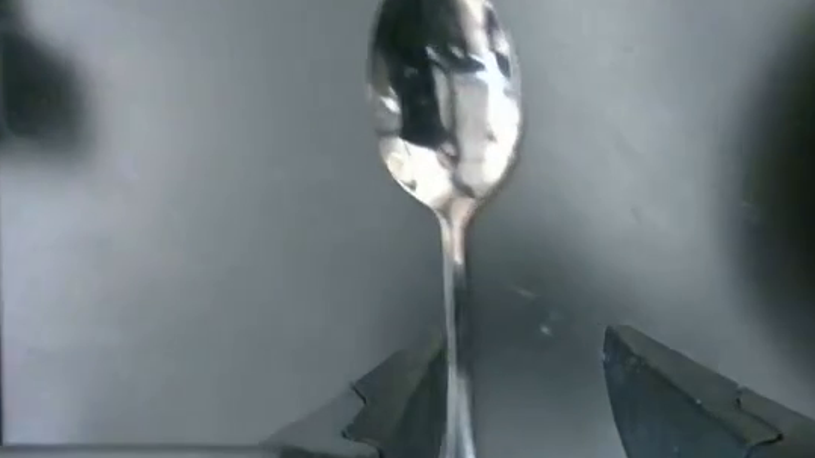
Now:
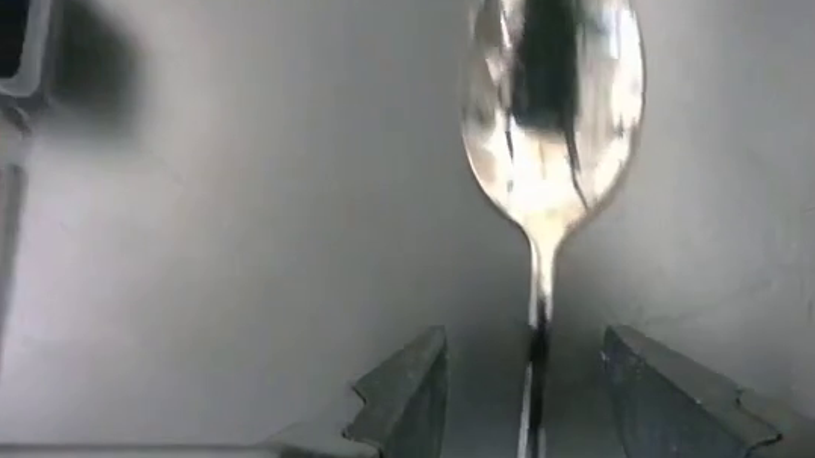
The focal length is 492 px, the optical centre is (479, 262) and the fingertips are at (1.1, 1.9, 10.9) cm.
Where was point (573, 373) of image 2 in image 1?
[492, 336]
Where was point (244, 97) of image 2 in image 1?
[180, 113]
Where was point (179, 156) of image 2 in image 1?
[130, 171]
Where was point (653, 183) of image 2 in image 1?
[544, 164]
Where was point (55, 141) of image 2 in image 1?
[16, 168]
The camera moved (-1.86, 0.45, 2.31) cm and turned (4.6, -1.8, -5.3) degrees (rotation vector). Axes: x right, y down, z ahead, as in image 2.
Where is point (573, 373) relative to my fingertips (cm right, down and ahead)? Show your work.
Match in image 1: (492, 336)
Lens distortion: small
Corrected for the turn = (492, 336) rotated by (-4.6, 1.8, 5.3) degrees = (499, 379)
Disparity in x = 499 − 573 = -74 px
Pixels from centre = 499 − 479 = 20 px
Depth = (focal length × move right − pixels from centre × move ahead) ÷ disparity = (492 × (-1.86) − 20 × 2.31) ÷ (-74) = (-915.12 − 46.2) ÷ (-74) = -961.32 ÷ (-74) = 13.0 cm
Right of the camera = (x − centre x) × depth ÷ focal length = (573 − 479) × 13.0 ÷ 492 = 2.5 cm
Down from the camera = (y − centre y) × depth ÷ focal length = (373 − 262) × 13.0 ÷ 492 = 2.9 cm
Offset = (right, down, depth) − fingertips = (2.5, 2.9, 13.0) − (1.1, 1.9, 10.9) = (1.4, 1.0, 2.1) cm
Is that point where the fingertips would close? no
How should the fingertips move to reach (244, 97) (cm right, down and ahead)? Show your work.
Match in image 1: (180, 113)
Lens distortion: small
Corrected for the turn = (180, 113) rotated by (-4.6, 1.8, 5.3) degrees = (220, 132)
Disparity in y = 132 − 97 = 35 px
Pixels from centre = 132 − 262 = -130 px
Depth = (focal length × move down − pixels from centre × move ahead) ÷ disparity = (492 × 0.45 − (-130) × 2.31) ÷ 35 = (221.4 − (-300.3)) ÷ 35 = 521.7 ÷ 35 = 14.9 cm
Right of the camera = (x − centre x) × depth ÷ focal length = (244 − 479) × 14.9 ÷ 492 = -7.1 cm
Down from the camera = (y − centre y) × depth ÷ focal length = (97 − 262) × 14.9 ÷ 492 = -5.0 cm
Offset = (right, down, depth) − fingertips = (-7.1, -5.0, 14.9) − (1.1, 1.9, 10.9) = (-8.2, -6.9, 4.0) cm
Is that point where the fingertips would close? no
